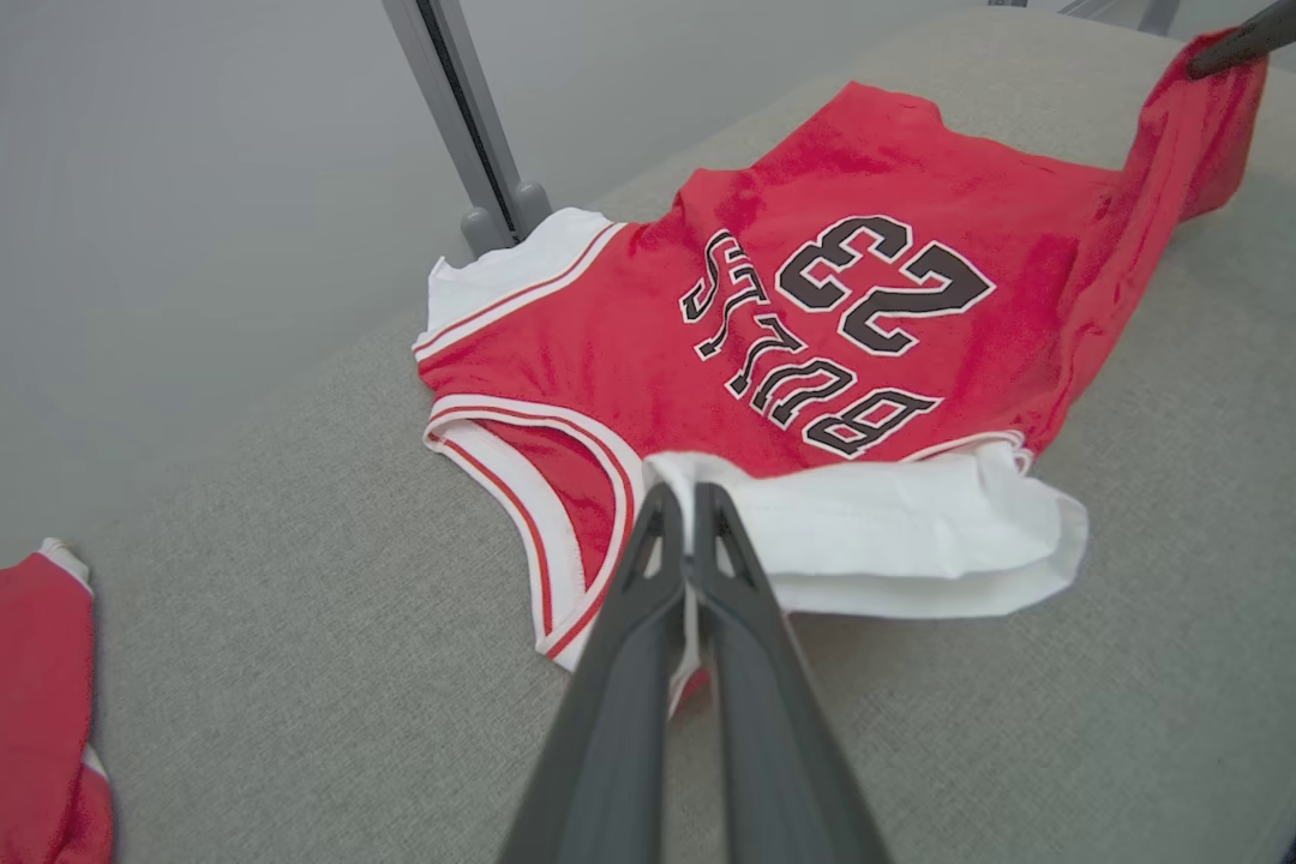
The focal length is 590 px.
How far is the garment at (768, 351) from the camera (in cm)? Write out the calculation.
True size ≈ 42.2 cm
Edge pixels: (465, 469), (1242, 169)
Size in the image = √((1242 − 465)² + (469 − 169)²) = 833 px
Distance from the camera = focal length × true size ÷ size in the image = 590 × 42.2 ÷ 833 = 29.9 cm
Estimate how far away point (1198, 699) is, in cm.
20.3
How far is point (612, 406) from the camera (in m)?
0.285
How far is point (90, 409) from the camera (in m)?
0.519
